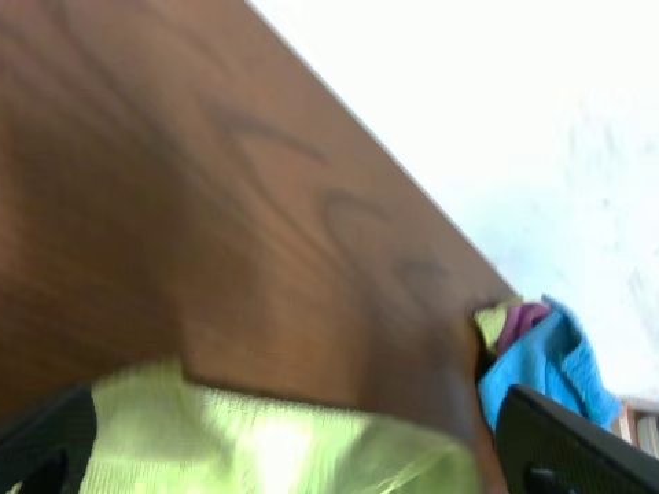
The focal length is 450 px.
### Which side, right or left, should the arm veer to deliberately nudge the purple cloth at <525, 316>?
right

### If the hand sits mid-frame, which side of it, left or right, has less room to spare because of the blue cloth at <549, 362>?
right

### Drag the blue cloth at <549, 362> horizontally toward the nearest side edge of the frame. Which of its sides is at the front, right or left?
right

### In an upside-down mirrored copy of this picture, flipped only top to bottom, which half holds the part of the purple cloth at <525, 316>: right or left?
right

